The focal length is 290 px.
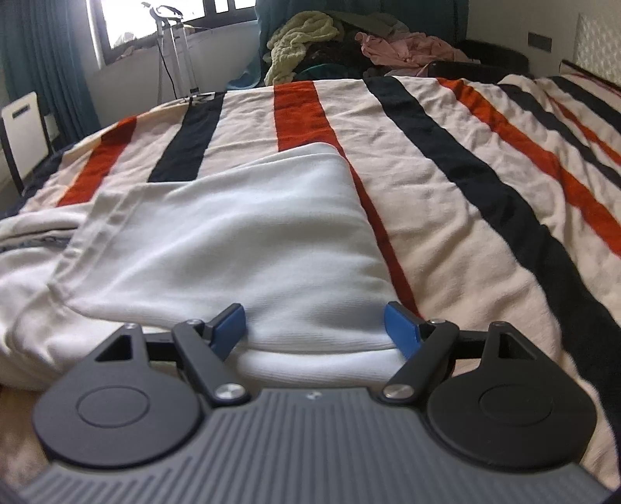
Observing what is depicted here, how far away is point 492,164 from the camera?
14.11 inches

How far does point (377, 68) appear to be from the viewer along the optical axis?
114.1 cm

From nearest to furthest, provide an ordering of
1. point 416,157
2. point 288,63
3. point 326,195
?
point 326,195 → point 416,157 → point 288,63

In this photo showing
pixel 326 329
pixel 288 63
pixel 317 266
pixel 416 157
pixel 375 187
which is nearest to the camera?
pixel 326 329

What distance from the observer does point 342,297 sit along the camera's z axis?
0.16 metres

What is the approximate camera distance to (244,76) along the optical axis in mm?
1341

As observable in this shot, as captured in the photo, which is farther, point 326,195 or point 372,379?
point 326,195

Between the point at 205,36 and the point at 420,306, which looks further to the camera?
the point at 205,36

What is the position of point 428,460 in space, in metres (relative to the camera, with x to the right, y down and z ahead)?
(0.019, 0.038, 0.036)

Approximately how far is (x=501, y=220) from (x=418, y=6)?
6.144 feet

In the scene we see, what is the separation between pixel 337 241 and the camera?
201 mm

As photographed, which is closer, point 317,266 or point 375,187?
point 317,266

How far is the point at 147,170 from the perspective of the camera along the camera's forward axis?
39.7 cm

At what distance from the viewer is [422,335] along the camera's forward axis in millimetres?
99

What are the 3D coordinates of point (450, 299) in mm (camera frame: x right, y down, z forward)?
(99, 42, 195)

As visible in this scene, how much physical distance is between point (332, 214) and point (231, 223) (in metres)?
0.07

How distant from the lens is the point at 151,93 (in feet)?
4.63

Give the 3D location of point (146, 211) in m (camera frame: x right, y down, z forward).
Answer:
(-0.172, -0.031, 0.259)

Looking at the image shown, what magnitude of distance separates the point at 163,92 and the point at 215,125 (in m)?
1.30

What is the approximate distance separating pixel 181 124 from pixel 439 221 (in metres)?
0.54

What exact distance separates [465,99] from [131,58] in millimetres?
1806

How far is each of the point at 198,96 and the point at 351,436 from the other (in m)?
0.74

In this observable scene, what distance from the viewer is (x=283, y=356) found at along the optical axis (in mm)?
130
